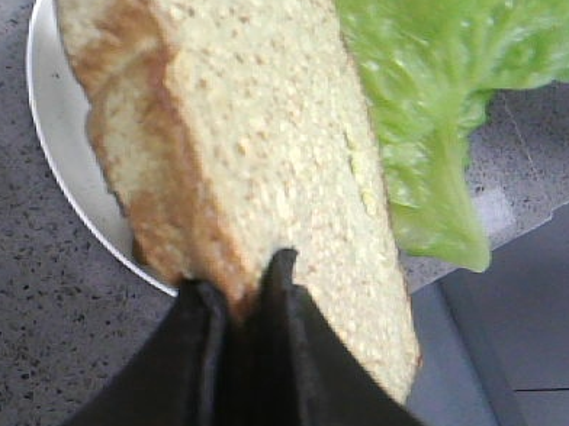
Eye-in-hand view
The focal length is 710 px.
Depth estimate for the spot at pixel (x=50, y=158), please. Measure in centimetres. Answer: ~24.1 cm.
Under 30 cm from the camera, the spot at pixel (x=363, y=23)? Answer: Yes.
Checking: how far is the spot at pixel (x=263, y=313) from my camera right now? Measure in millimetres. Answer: ~118 mm.
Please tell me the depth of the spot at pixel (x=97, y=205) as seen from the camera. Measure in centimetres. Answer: ~26.5 cm.
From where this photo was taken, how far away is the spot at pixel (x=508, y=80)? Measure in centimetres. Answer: ~25.4 cm.
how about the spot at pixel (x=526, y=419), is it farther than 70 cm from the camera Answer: Yes.
